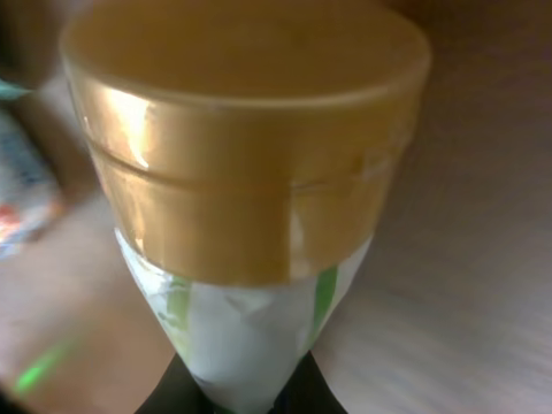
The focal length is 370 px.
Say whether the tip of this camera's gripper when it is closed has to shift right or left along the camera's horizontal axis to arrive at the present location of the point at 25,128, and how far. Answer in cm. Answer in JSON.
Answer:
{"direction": "left", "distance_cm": 9.5}

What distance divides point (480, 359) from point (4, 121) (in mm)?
191

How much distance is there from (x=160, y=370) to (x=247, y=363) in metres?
0.151

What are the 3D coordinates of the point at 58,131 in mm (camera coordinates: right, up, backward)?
(-87, 30, -140)

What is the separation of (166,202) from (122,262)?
0.368 ft

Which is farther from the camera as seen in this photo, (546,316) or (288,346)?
(546,316)

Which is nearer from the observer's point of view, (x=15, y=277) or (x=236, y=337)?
(x=236, y=337)

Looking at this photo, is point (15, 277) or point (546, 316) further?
point (15, 277)

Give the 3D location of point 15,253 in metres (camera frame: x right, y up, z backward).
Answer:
(-0.151, -0.027, -0.200)

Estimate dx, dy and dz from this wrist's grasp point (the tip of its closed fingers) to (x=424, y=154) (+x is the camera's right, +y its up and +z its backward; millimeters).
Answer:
(46, 47, -1)

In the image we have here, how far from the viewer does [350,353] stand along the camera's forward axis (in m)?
0.135

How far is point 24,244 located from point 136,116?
0.175m

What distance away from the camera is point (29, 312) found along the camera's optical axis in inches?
8.99

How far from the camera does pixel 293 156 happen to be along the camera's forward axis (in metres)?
0.066

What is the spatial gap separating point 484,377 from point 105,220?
5.80 inches

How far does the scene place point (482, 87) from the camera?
0.276 ft

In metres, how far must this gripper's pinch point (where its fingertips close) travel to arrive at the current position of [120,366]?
0.154

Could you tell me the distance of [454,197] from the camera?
0.318 ft

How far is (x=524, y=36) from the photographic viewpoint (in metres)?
0.078

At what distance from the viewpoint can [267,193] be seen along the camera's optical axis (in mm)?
66

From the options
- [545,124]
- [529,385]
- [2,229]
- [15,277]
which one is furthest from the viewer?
[15,277]

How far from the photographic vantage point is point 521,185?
90 millimetres

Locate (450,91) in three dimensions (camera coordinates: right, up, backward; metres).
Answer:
(0.038, 0.026, -0.087)

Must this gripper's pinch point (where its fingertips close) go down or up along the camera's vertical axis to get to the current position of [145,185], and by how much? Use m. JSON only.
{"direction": "up", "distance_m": 0.038}

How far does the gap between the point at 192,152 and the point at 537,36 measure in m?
0.070

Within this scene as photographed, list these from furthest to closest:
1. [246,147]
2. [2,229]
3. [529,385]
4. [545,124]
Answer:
[2,229] > [529,385] > [545,124] > [246,147]

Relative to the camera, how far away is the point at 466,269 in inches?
4.13
